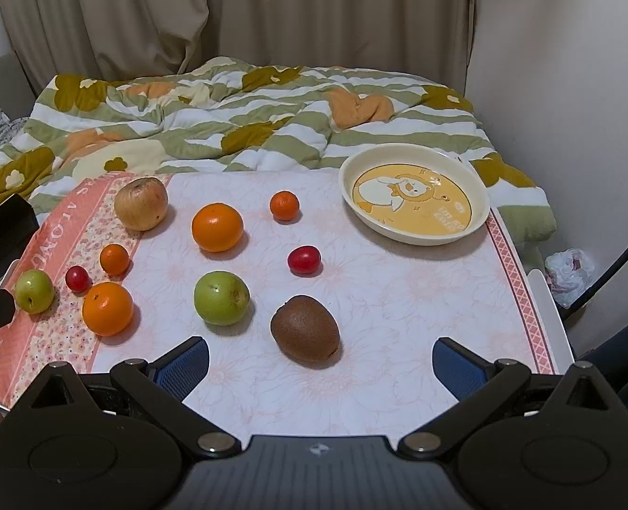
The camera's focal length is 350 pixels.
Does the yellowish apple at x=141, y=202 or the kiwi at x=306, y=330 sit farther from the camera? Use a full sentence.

Comparing the yellowish apple at x=141, y=202 with the kiwi at x=306, y=330, the object at greater depth is the yellowish apple.

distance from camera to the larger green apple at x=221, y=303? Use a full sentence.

From where the picture was taken, the larger green apple at x=221, y=303 is about 31.1 cm away.

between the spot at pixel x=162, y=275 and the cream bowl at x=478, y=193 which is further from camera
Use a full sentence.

Comparing the spot at pixel x=162, y=275 with the cream bowl at x=478, y=193, the object at greater depth is the cream bowl at x=478, y=193.

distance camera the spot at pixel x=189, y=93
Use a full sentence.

Judging by eye, the spot at pixel x=189, y=93 is 111.7 cm from the camera.

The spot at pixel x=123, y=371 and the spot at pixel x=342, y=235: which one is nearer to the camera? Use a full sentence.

Of the spot at pixel x=342, y=235 and the spot at pixel x=123, y=371, the one nearer the lens is the spot at pixel x=123, y=371.

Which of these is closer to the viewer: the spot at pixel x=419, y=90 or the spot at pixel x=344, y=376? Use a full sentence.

Weighing the spot at pixel x=419, y=90 against the spot at pixel x=344, y=376 for camera distance, the nearer is the spot at pixel x=344, y=376.

